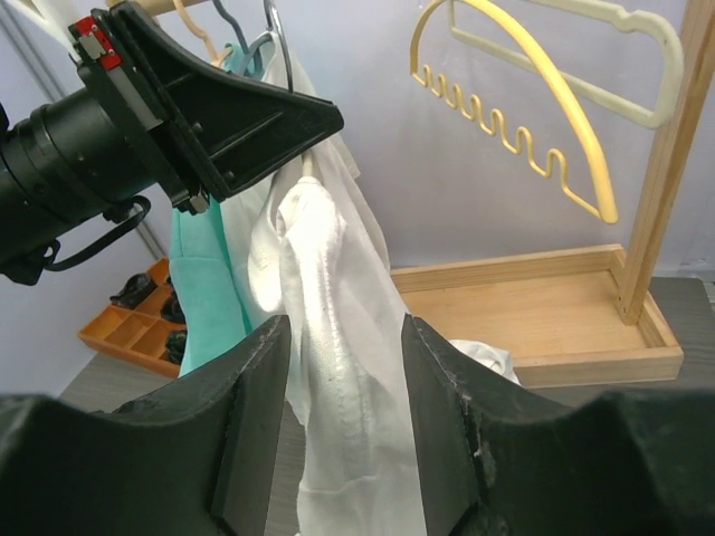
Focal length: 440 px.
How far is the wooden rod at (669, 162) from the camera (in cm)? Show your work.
Actual size: about 3.7 cm
Opposite edges: (650, 157), (685, 166)
Size in the image = sqrt((685 - 650)^2 + (166 - 157)^2) = 36 px
Distance from the camera = focal length * actual size / size in the image = 440 * 3.7 / 36 = 45.2 cm
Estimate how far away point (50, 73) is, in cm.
84.6
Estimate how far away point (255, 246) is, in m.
0.265
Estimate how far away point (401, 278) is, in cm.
81.2
